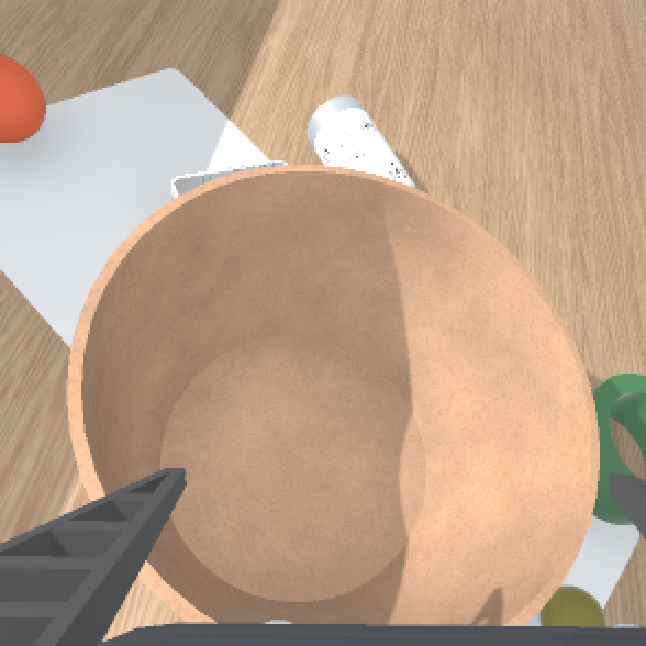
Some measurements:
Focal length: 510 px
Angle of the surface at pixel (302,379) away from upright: 90 degrees
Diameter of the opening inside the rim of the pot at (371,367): 9 inches
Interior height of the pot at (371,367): 5 inches
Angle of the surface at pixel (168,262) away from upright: 2 degrees
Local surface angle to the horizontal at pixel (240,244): 86 degrees
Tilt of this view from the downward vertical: 33 degrees
